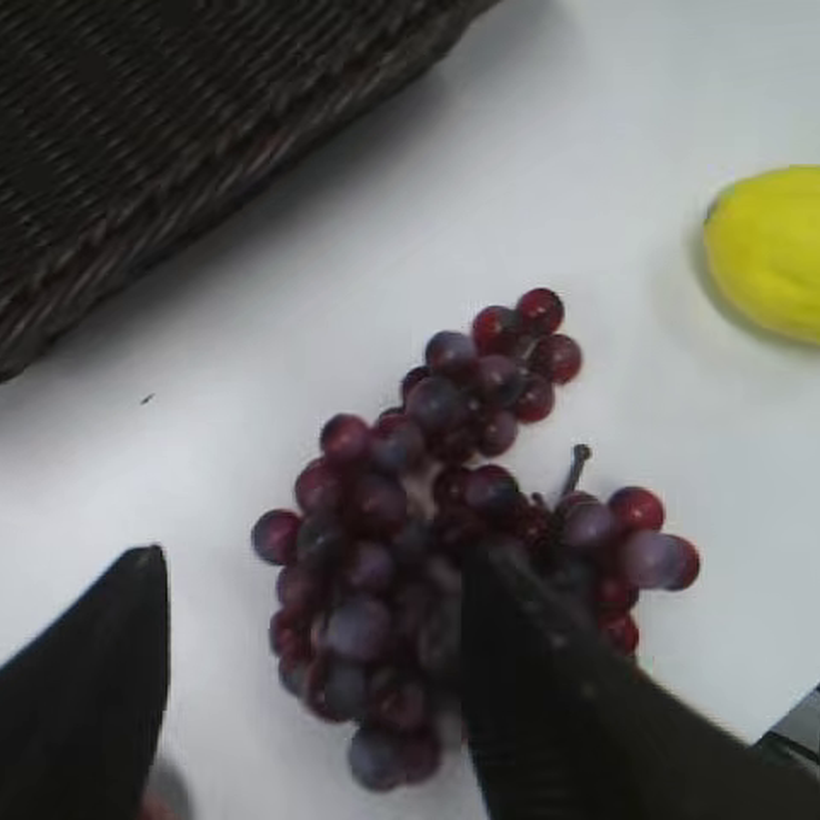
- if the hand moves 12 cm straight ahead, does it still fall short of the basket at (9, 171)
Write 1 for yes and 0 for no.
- 1
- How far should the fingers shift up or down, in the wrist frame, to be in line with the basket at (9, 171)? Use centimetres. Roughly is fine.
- 3 cm up
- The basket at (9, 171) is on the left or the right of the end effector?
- Left
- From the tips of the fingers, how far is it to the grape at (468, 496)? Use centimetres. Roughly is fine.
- ~17 cm
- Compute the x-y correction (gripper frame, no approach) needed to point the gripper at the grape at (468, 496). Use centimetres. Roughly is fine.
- 5 cm right, 6 cm down
